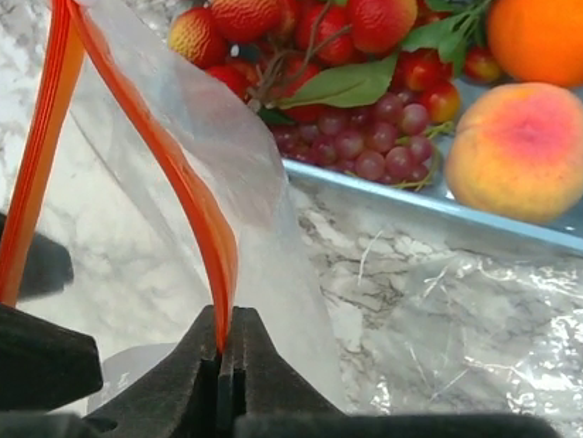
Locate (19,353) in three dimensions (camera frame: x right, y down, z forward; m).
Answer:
(-0.055, 0.027, 0.107)

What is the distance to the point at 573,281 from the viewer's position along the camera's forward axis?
1.108ft

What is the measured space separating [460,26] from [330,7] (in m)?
0.075

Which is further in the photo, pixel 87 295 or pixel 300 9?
pixel 87 295

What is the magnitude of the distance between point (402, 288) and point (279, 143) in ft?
0.408

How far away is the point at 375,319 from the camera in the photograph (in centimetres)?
37.0

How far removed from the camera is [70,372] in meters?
0.117

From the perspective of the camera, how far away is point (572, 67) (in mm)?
309

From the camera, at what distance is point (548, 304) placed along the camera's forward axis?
0.340 metres

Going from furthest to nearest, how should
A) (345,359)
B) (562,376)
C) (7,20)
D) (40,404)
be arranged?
(7,20)
(345,359)
(562,376)
(40,404)

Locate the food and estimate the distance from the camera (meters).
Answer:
[392, 61], 0.351 meters

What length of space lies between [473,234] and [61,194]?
337mm

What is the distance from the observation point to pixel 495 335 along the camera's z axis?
345 millimetres

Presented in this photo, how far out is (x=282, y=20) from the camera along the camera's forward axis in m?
0.328

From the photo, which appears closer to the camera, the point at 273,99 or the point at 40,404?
the point at 40,404

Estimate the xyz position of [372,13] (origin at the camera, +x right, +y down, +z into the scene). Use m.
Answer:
(0.045, -0.114, 0.319)

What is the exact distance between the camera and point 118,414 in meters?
0.076

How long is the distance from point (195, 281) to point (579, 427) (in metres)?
0.267
